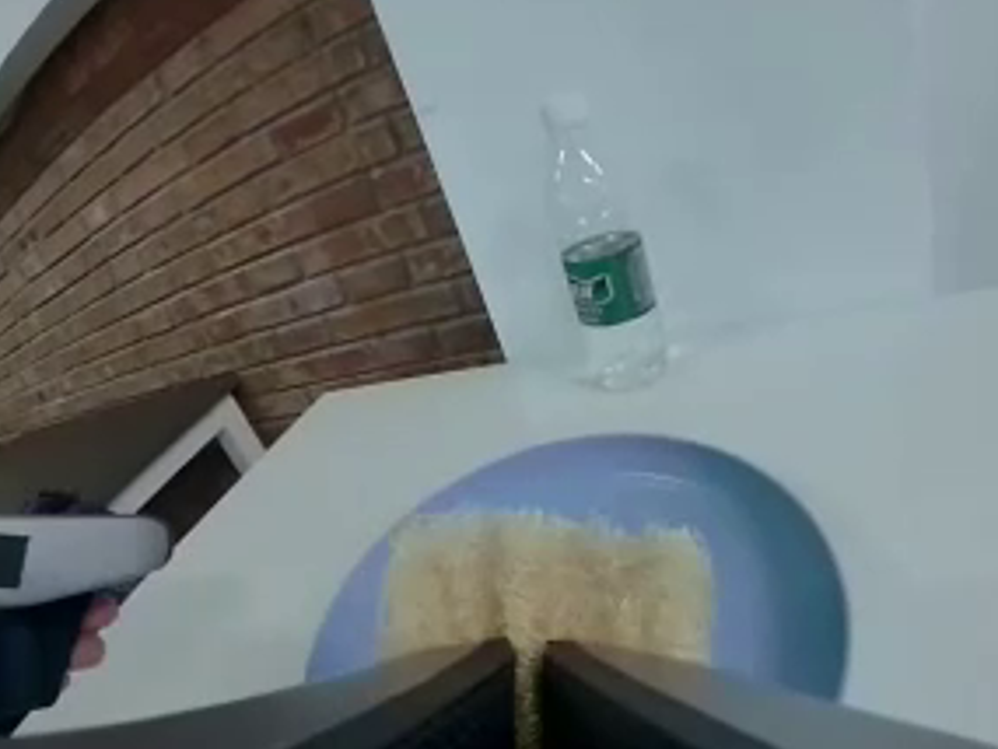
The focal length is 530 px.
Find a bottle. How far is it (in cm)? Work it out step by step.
Position in the image: (604, 257)
Edge pixels: (571, 96), (631, 387)
Size in pixels = sqrt((631 - 571)^2 + (387 - 96)^2) = 297 px
Real size ≈ 22.3 cm
Depth = focal length * real size / size in pixels = 530 * 22.3 / 297 = 39.8 cm
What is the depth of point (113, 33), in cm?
62.9
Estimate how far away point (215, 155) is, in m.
0.707
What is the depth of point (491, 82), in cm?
40.7
